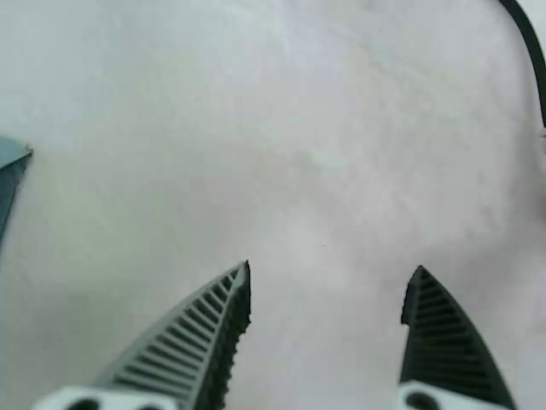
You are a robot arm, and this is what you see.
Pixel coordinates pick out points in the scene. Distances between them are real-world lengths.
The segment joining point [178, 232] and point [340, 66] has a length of 100 millimetres.
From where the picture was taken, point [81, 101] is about 174 millimetres away.
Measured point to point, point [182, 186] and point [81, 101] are 61 millimetres apart.
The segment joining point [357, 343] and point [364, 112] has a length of 96 millimetres.
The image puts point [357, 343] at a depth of 160 millimetres.
